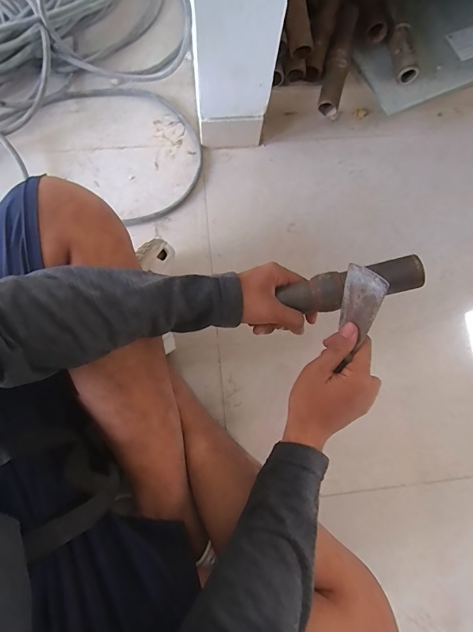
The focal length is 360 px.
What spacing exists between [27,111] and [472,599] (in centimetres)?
102.8

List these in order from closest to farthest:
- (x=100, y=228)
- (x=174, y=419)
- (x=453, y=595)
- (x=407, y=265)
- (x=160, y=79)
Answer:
(x=407, y=265) < (x=100, y=228) < (x=174, y=419) < (x=453, y=595) < (x=160, y=79)

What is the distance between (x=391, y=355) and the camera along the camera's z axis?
57.7 cm

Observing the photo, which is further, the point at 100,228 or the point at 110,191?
the point at 110,191

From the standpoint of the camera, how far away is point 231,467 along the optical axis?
16.74 inches

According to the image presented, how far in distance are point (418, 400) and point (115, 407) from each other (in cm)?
46.1

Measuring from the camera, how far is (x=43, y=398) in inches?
15.81

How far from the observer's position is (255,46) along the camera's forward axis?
1.487 ft

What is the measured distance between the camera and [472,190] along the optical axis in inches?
25.22

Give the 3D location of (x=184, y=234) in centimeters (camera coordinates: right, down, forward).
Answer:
(-8.9, -13.7, 60.7)

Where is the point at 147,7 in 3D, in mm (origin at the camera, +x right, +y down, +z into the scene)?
(-166, -577, 674)

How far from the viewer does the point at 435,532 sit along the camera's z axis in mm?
538

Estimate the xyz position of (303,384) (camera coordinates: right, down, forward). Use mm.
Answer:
(70, 71, 374)

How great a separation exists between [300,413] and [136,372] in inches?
7.33

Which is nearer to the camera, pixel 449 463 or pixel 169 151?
pixel 449 463

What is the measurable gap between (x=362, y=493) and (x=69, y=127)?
778 mm

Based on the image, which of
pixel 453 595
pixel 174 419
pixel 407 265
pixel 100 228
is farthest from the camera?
pixel 453 595

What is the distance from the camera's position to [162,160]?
633 mm

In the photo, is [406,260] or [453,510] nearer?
[406,260]

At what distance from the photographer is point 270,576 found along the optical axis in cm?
30.8

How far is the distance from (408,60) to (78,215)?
551mm

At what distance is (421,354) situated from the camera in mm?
583

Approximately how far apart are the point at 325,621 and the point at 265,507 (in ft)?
0.391
